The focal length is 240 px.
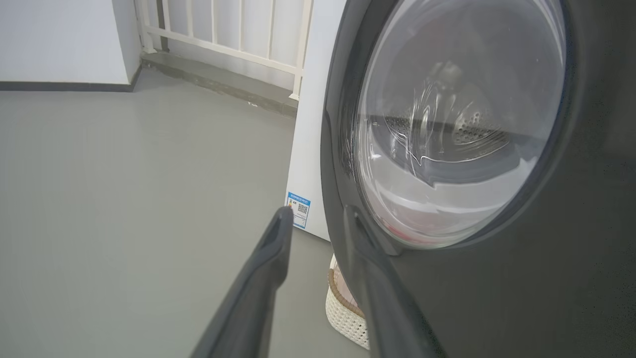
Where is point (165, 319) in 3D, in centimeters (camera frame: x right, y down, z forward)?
(-28.1, 23.5, 42.7)

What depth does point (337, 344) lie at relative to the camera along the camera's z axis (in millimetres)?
479

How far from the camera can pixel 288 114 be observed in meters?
1.218

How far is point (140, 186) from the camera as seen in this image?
0.652 metres

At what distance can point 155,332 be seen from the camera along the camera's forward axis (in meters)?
0.407

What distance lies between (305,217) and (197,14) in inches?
47.72

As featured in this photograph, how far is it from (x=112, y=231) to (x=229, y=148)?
1.481 feet

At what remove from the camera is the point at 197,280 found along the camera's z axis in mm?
500

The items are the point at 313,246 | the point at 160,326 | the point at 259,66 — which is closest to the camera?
the point at 160,326

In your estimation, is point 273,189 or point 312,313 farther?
point 273,189

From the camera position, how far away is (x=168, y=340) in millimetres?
404

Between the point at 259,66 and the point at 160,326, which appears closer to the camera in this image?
the point at 160,326

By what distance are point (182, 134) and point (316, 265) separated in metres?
0.695

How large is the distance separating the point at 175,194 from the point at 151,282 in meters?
0.265

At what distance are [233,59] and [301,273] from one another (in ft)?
4.058

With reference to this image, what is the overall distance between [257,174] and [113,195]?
15.53 inches

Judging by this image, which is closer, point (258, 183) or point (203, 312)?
point (203, 312)

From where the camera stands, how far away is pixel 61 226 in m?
0.501

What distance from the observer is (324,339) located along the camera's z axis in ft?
1.574

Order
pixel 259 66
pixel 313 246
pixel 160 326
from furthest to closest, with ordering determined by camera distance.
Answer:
pixel 259 66
pixel 313 246
pixel 160 326

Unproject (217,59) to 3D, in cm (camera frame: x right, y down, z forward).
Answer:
(-56.0, -72.3, 130.2)

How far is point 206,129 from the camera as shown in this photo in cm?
95.0

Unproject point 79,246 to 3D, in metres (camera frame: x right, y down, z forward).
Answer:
(-0.505, 0.117, 0.483)
